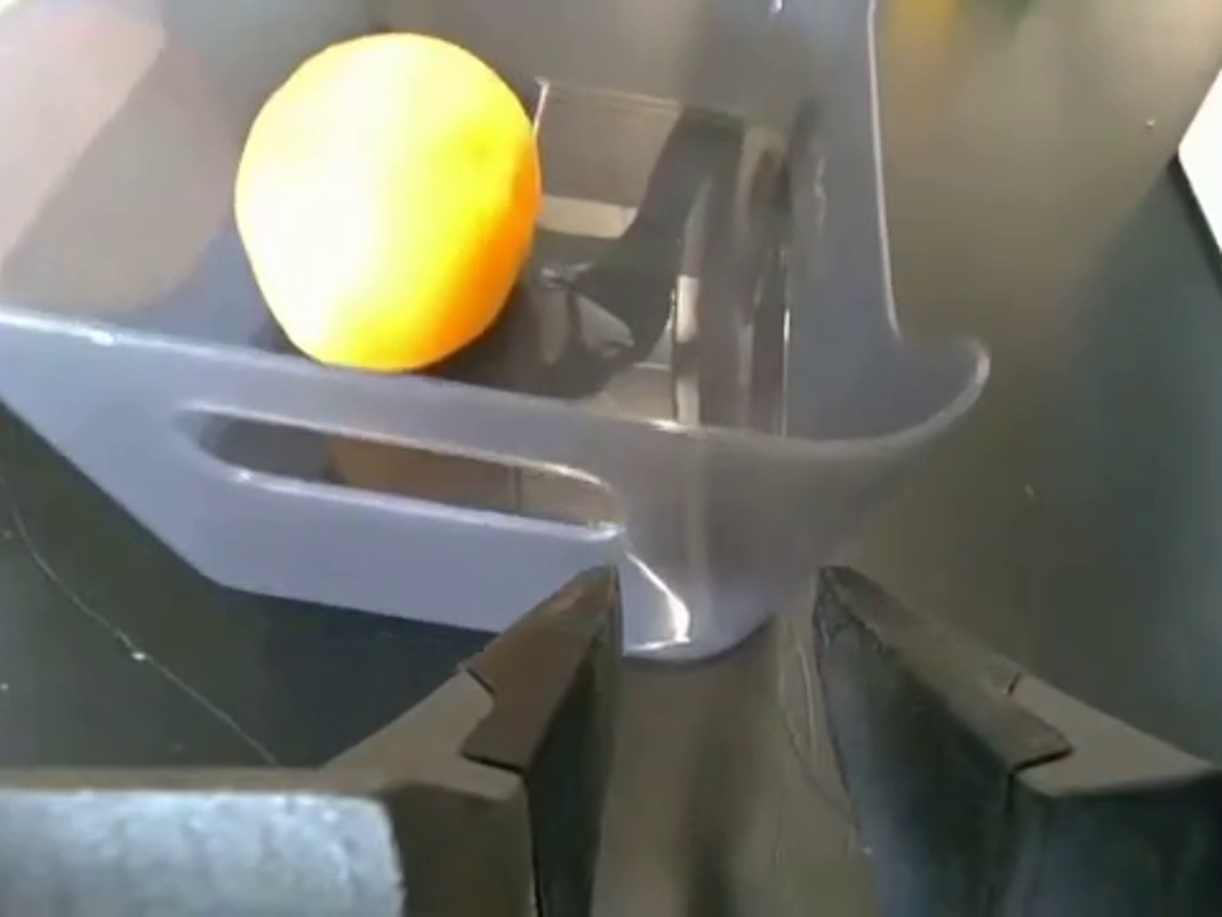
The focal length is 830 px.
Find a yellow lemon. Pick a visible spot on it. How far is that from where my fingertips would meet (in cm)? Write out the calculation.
Where the fingertips would meet: pixel (729, 610), depth ~ 11.0 cm
Yellow lemon: pixel (388, 164), depth ~ 14.6 cm
Forward = object depth - fingertip depth = 14.6 - 11.0 = 3.6 cm
Right of the fingertips ~ -5.7 cm
Down from the fingertips ~ -7.3 cm
Straight-line distance = sqrt(forward**2 + right**2 + down**2) = sqrt(3.6**2 + (-5.7)**2 + (-7.3)**2) = 9.9 cm
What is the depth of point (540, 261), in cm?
20.9
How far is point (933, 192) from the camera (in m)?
0.249
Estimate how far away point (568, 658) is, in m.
0.077
